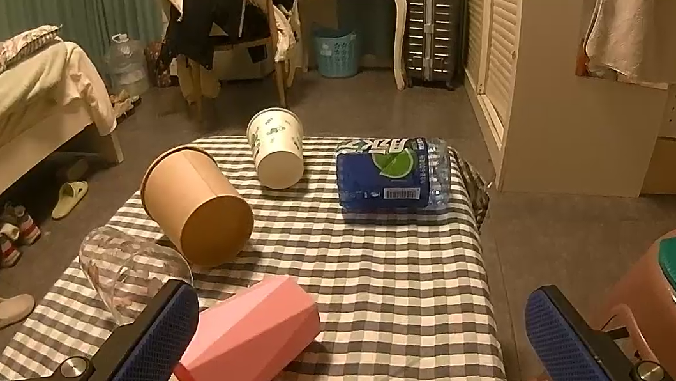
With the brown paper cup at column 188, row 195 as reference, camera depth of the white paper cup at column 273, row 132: farther.
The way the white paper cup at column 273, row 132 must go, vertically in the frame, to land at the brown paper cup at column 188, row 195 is down.
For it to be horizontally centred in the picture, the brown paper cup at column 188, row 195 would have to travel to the right.
